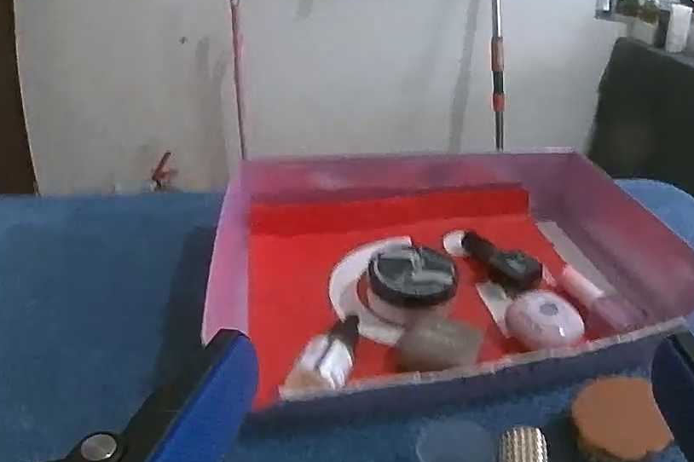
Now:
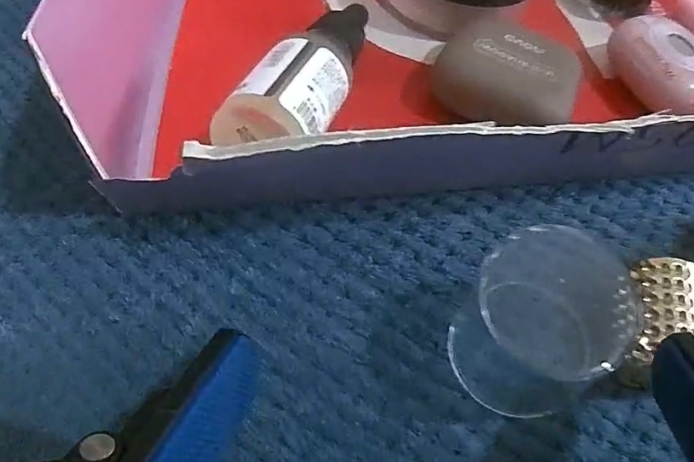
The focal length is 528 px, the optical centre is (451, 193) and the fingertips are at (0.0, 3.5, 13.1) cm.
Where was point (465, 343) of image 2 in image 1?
out of view
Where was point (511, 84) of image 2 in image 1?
[440, 353]
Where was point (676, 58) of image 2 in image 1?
[543, 319]
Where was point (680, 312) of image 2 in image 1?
[529, 455]
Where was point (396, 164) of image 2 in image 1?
[378, 398]
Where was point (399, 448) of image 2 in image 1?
out of view
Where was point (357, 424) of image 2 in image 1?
out of view
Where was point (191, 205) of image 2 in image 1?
[279, 421]
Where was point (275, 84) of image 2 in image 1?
[317, 364]
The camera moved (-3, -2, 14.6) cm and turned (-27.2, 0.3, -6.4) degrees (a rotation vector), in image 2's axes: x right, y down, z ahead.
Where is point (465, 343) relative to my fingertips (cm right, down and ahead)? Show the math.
In image 1: out of view, so can't triangulate
Depth by eye ≈ 12.6 cm
Right of the camera = (x − centre x) × depth ÷ focal length = (465 − 451) × 12.6 ÷ 528 = 0.3 cm
Down from the camera = (y − centre y) × depth ÷ focal length = (343 − 193) × 12.6 ÷ 528 = 3.6 cm
From the fingertips = (right, down, depth) − fingertips = (0.3, 3.6, 12.6) − (0.0, 3.5, 13.1) = (0.3, 0.1, -0.5) cm
Between the fingers? yes
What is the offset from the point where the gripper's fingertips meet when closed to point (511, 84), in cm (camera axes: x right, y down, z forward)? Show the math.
In image 1: (440, 353)
Lens distortion: small
With the camera's turn undone = (440, 353) rotated by (27.2, -0.3, 6.4) degrees = (434, 95)
Disparity in x = 434 − 511 = -77 px
Pixels from centre = 434 − 451 = -17 px
Depth = (focal length × move right − pixels from centre × move ahead) ÷ disparity = (528 × (-3) − (-17) × 14.6) ÷ (-77) = (-1584 − (-248.2)) ÷ (-77) = -1335.8 ÷ (-77) = 17.3 cm
Right of the camera = (x − centre x) × depth ÷ focal length = (511 − 451) × 17.3 ÷ 528 = 2.0 cm
Down from the camera = (y − centre y) × depth ÷ focal length = (84 − 193) × 17.3 ÷ 528 = -3.6 cm
From the fingertips = (right, down, depth) − fingertips = (2.0, -3.6, 17.3) − (0.0, 3.5, 13.1) = (2.0, -7.1, 4.2) cm
Between the fingers? no
